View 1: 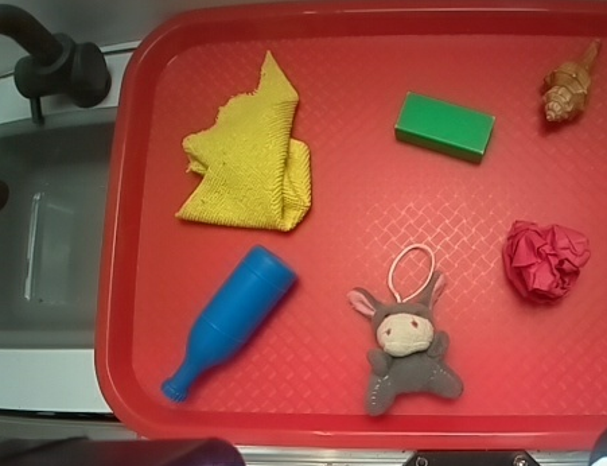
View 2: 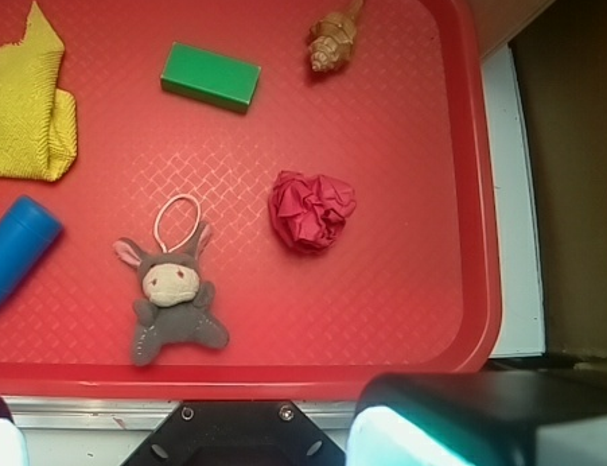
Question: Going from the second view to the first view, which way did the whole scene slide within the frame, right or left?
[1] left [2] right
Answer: 2

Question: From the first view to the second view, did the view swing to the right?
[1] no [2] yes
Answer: 2

